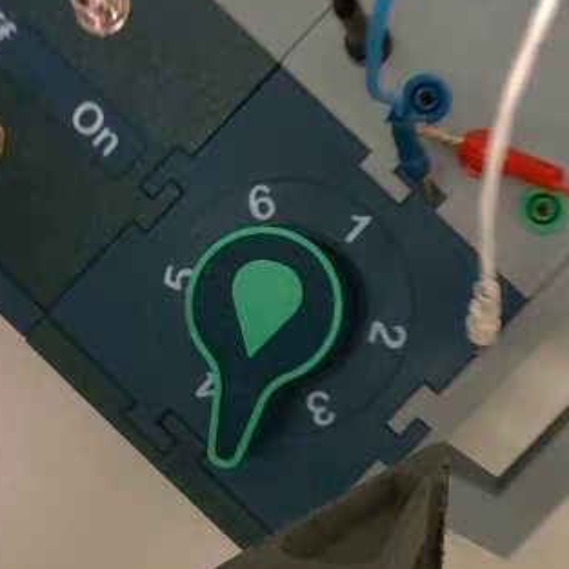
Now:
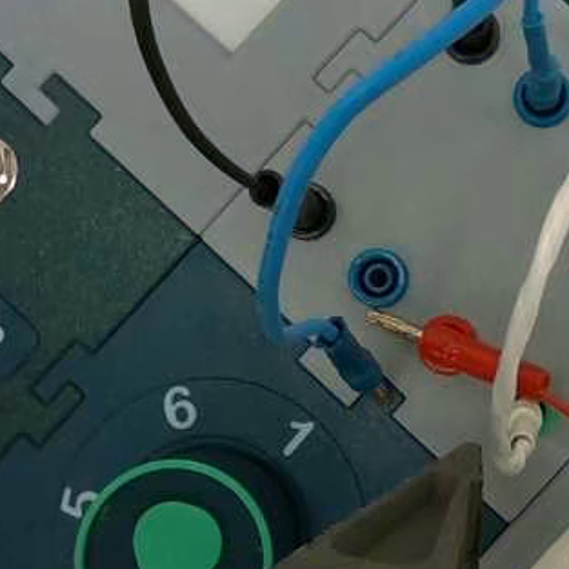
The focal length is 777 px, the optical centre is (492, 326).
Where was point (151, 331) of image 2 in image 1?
[239, 140]
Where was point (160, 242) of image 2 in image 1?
[248, 67]
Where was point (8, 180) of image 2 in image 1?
[121, 14]
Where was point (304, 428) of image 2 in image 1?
[363, 220]
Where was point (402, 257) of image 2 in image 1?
[446, 82]
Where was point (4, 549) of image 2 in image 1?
[118, 314]
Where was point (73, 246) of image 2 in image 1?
[175, 68]
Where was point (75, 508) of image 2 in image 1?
[175, 281]
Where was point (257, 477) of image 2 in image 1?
[328, 250]
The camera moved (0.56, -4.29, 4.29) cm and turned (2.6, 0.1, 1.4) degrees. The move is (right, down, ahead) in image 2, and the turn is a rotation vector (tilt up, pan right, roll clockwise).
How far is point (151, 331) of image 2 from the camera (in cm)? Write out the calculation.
Same point in image 1: (239, 140)
Lens distortion: small
Without the rotation = (239, 140) rotated by (-2.6, -0.1, -1.4) degrees = (236, 183)
Parallax in y = 183 - 331 = -148 px
Pixels from centre = 183 - 326 = -143 px
Depth = (focal length * move down - pixels from centre * move ahead) / parallax = (777 * (-4.29) - (-143) * 4.29) / (-148) = (-3333.33 - (-613.47)) / (-148) = -2719.86 / (-148) = 18.4 cm
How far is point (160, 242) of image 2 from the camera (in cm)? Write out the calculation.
Same point in image 1: (248, 67)
Lens distortion: small
Without the rotation = (248, 67) rotated by (-2.6, -0.1, -1.4) degrees = (244, 111)
Parallax in y = 111 - 242 = -131 px
Pixels from centre = 111 - 326 = -215 px
Depth = (focal length * move down - pixels from centre * move ahead) / parallax = (777 * (-4.29) - (-215) * 4.29) / (-131) = (-3333.33 - (-922.35)) / (-131) = -2410.98 / (-131) = 18.4 cm
